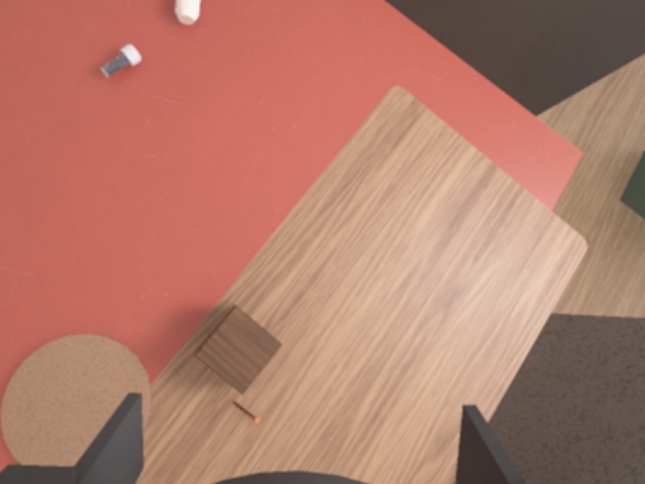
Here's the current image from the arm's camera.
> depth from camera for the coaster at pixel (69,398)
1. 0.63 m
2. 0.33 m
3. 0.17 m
2. 0.33 m
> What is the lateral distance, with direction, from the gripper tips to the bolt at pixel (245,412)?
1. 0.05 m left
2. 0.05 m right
1. 0.05 m left
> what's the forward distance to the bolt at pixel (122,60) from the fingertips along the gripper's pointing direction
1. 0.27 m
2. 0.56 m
1. 0.27 m
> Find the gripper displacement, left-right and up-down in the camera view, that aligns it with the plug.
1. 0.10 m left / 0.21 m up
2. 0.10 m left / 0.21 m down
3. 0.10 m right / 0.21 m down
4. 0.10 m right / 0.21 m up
1. 0.10 m left / 0.21 m up
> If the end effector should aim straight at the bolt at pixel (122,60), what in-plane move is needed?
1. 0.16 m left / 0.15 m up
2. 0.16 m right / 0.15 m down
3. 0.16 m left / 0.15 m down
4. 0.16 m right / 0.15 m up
1. 0.16 m left / 0.15 m up
